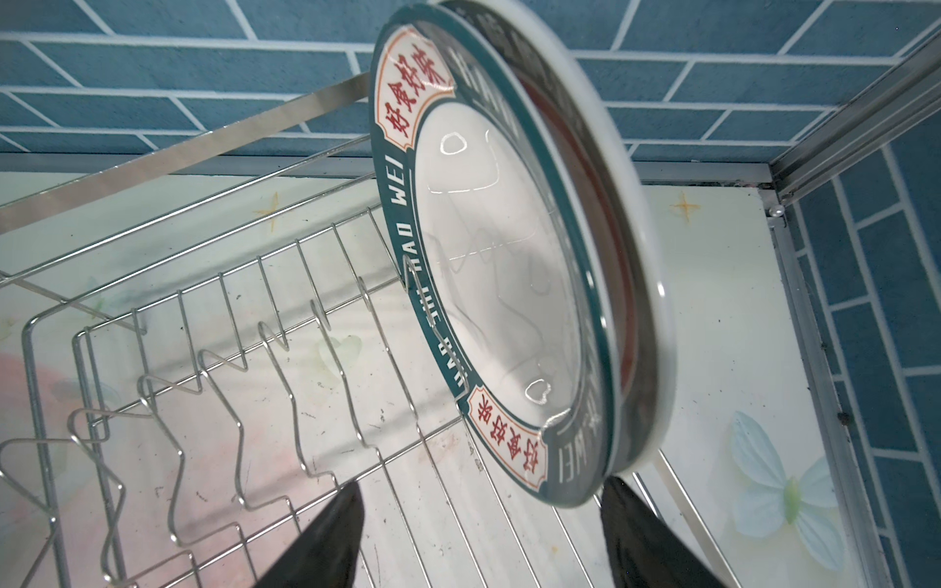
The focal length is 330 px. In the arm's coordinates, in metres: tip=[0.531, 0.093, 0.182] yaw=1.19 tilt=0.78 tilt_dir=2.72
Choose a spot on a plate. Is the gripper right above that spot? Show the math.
Plate: pixel (557, 84)
Where the gripper would land: (466, 449)
Offset right in the picture ~ 0.016 m
Offset up in the picture ~ 0.086 m
Picture right, in the arm's axes = (cos(yaw), sin(yaw)) = (cos(1.19), sin(1.19)) = (0.372, 0.928)
Picture up, in the arm's axes = (-sin(yaw), cos(yaw)) = (-0.928, 0.372)
Move = offset right * picture right + offset up * picture up = 0.016 * (0.372, 0.928) + 0.086 * (-0.928, 0.372) = (-0.074, 0.047) m
Target = tip + move = (0.531, 0.093) + (-0.074, 0.047) = (0.457, 0.140) m
Length of the move = sqrt((-0.074)**2 + 0.047**2) = 0.088 m
Lined up (within 0.02 m)? 0.088 >= 0.02, so no
